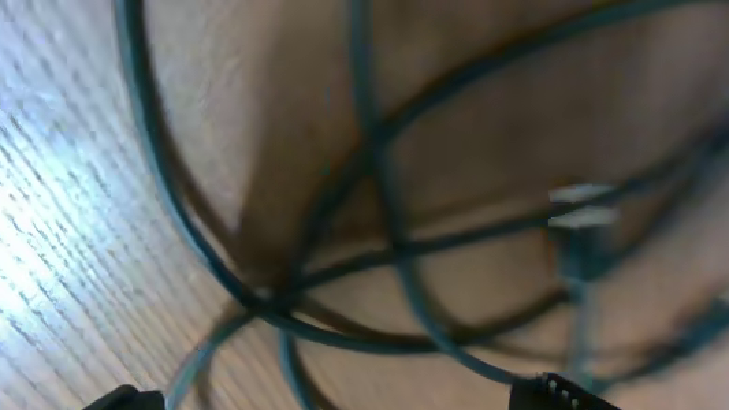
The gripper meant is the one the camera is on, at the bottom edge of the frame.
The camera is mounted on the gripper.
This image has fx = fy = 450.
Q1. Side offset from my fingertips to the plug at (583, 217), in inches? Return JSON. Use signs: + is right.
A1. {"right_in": 3.3}

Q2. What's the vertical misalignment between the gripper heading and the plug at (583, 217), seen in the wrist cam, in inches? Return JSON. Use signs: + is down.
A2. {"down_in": -0.6}

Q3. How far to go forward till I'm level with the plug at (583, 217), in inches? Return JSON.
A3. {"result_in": 2.6}

